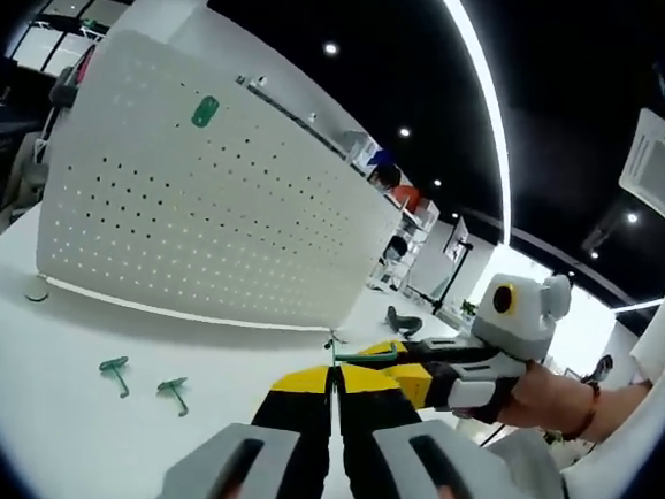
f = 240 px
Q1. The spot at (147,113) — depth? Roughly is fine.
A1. Roughly 0.20 m.

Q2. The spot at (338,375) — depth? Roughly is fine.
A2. Roughly 0.10 m.

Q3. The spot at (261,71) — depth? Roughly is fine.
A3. Roughly 2.16 m.

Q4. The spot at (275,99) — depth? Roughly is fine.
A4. Roughly 1.95 m.

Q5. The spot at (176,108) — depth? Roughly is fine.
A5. Roughly 0.22 m.

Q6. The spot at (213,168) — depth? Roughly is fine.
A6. Roughly 0.30 m.

